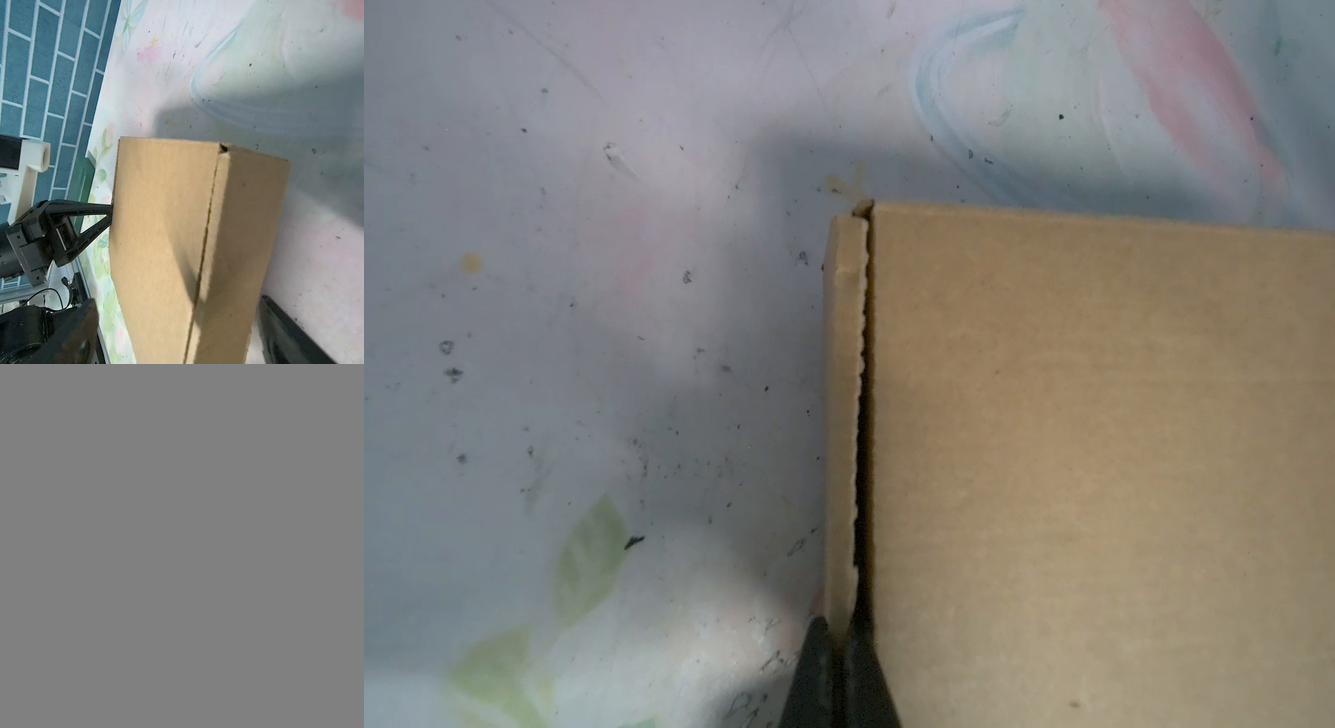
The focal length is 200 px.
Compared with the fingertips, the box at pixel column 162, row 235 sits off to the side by 0.2 inches left.
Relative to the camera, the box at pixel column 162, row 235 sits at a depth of 5.0 inches.
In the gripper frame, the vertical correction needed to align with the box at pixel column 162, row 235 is 0.3 inches up.
